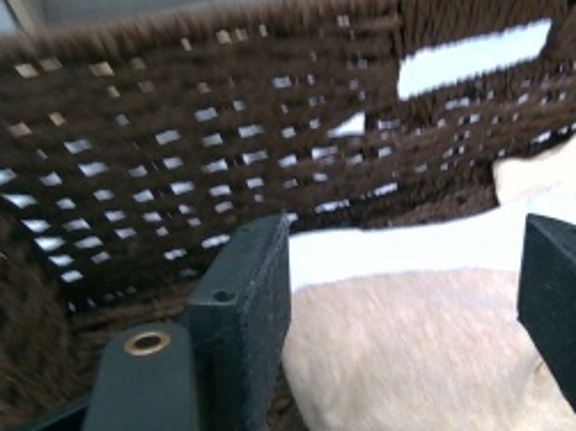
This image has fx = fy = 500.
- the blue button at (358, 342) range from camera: Blue button not found
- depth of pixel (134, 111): 16.4 cm
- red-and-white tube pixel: No red-and-white tube visible
